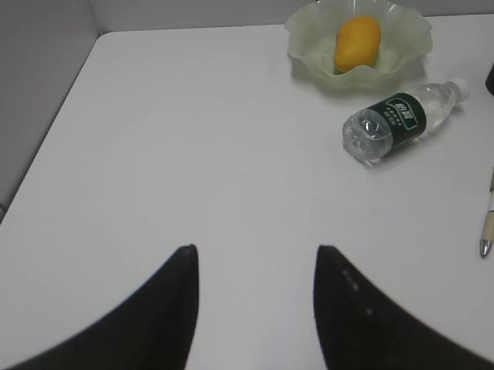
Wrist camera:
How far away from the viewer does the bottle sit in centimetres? It's 42 cm away.
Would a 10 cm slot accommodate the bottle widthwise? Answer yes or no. Yes
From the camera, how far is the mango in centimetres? Close to 54 cm.
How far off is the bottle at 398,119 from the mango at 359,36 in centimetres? Approximately 18 cm.
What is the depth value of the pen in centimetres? About 37 cm from the camera.
